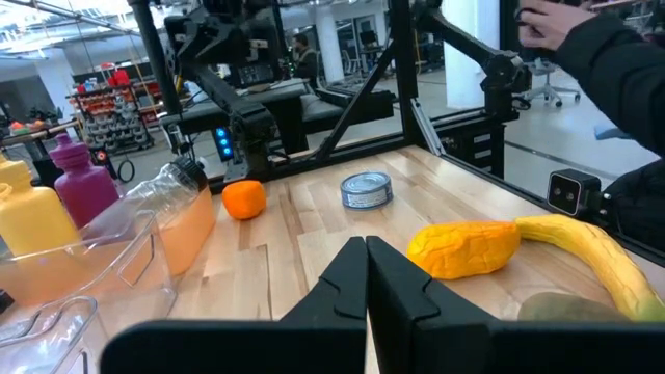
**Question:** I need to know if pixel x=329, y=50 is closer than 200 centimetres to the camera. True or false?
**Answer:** False

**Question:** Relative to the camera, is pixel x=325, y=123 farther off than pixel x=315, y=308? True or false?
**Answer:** True

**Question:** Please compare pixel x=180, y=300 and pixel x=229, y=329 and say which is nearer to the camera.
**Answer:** Pixel x=229, y=329

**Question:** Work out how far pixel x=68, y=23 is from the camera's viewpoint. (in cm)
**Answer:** Around 389.2 centimetres

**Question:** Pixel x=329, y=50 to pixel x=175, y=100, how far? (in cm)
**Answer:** Around 319.4 centimetres

